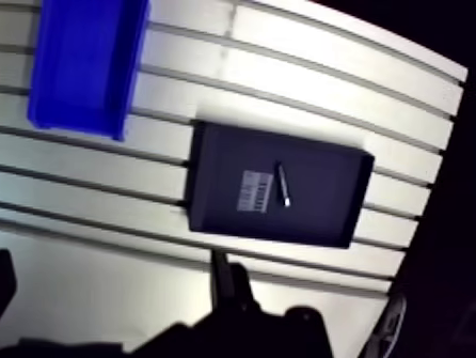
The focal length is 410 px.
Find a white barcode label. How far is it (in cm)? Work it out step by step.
Position in the image: (257, 181)
Edges: (251, 211), (258, 172)
Size in pixels = sqrt((258 - 251)^2 + (211 - 172)^2) = 40 px
Real size ≈ 4.9 cm
Distance from the camera = focal length * real size / size in pixels = 410 * 4.9 / 40 = 50.2 cm
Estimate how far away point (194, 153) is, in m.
0.47
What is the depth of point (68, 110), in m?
0.44
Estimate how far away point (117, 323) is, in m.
0.56
